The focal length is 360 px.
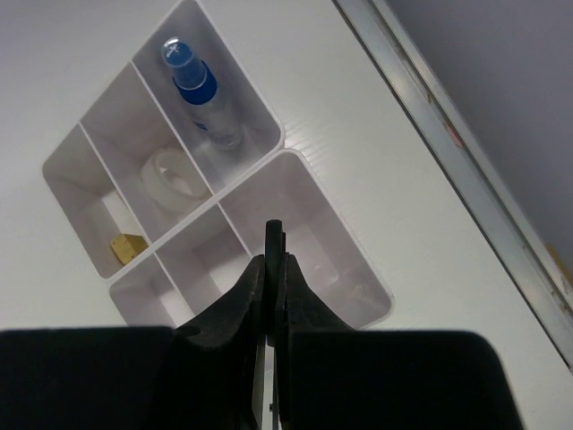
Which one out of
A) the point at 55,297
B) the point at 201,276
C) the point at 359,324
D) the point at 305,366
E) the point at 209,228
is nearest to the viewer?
the point at 305,366

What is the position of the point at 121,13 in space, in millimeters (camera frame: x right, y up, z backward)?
(-154, 188, -322)

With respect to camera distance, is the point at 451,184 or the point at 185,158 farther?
the point at 451,184

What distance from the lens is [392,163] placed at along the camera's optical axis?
0.313m

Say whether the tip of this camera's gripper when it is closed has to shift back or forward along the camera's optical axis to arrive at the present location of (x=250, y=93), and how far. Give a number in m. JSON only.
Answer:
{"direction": "forward", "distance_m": 0.038}

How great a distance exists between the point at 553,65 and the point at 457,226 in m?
0.136

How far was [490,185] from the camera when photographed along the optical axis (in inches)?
12.95

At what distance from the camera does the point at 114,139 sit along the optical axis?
249 mm

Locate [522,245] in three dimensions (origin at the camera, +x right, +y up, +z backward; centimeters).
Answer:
(21.3, -2.6, -31.9)

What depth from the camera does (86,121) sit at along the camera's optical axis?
22.2 centimetres

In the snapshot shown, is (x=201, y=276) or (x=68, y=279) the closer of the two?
(x=201, y=276)

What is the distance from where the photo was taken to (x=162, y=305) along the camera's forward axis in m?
0.294

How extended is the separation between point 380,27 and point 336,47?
0.192 feet

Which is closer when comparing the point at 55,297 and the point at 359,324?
the point at 359,324

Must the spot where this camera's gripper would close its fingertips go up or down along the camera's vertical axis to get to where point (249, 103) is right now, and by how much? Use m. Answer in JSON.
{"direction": "up", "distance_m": 0.086}

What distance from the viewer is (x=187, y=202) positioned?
27.2cm

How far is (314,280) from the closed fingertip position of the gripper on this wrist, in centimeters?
15.8

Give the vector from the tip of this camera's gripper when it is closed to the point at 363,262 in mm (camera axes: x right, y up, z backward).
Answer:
(42, -3, -26)

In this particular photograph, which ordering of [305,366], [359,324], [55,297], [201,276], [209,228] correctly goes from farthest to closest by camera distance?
[55,297], [201,276], [209,228], [359,324], [305,366]

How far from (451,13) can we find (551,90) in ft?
0.348

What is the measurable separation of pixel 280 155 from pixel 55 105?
25.7 centimetres

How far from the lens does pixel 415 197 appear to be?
12.23 inches

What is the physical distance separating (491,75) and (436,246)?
0.151 meters

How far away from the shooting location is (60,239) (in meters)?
0.303

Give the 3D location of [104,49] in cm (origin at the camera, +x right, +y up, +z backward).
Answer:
(-16.8, 15.3, -31.9)

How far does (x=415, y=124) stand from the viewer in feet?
1.074
